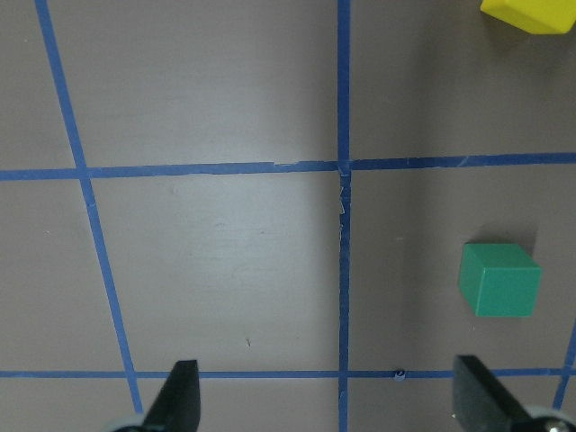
Q: how far apart the point at column 17, row 53 and the point at column 251, row 204
Give it in m.
A: 0.233
Q: how far apart the point at column 302, row 271 and the point at column 197, row 216
Give it in m.
A: 0.116
Q: how far apart the point at column 415, row 48 and the point at column 277, row 277
Give it in m.
A: 0.242
